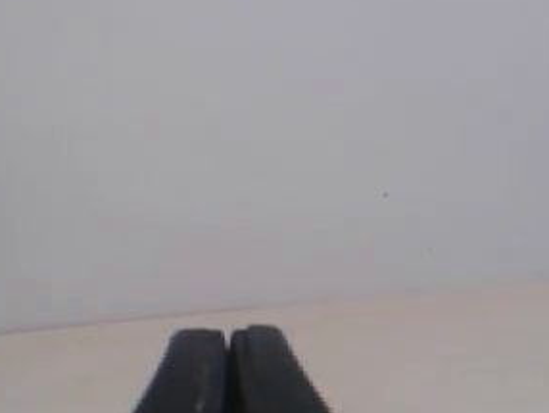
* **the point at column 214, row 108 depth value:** 672 millimetres
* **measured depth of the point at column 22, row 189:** 692 millimetres
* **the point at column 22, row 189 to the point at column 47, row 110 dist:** 65 millimetres
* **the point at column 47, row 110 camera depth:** 670 millimetres
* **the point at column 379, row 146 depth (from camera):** 689 millimetres
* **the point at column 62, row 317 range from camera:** 730 millimetres
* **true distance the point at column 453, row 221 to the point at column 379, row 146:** 82 millimetres
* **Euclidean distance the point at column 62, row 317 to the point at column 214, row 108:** 205 millimetres
